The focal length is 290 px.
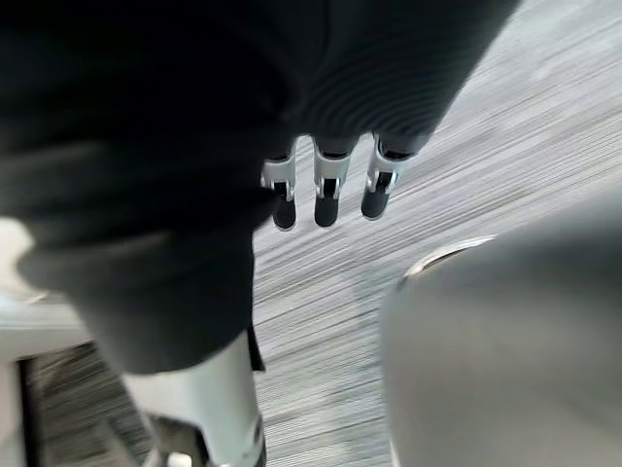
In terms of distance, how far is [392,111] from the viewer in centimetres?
6.3

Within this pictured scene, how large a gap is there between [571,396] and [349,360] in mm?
447

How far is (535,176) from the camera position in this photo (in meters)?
0.51

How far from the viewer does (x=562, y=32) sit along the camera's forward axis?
529mm

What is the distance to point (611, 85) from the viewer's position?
48.9cm

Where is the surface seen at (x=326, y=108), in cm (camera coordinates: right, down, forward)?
(0.5, -2.7, 5.9)

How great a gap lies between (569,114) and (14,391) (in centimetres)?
144.2

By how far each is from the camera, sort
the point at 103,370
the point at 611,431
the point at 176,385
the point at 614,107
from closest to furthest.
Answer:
1. the point at 176,385
2. the point at 611,431
3. the point at 614,107
4. the point at 103,370

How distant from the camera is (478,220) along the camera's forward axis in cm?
52.4

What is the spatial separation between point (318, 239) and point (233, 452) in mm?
556

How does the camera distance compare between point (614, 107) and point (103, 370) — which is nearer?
point (614, 107)

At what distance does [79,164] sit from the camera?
0.132 feet

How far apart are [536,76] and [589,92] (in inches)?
3.50

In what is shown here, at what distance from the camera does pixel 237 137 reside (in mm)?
47

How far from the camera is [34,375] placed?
832 mm

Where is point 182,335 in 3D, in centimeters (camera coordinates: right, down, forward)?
(-2.4, 1.8, 5.9)

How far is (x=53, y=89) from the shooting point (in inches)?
1.39

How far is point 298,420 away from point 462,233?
0.47 metres

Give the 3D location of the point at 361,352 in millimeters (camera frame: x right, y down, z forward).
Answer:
(109, 202, 555)

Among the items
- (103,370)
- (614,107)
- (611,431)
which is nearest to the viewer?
(611,431)

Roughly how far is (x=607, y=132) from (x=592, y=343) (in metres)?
0.55

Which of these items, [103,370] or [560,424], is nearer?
[560,424]
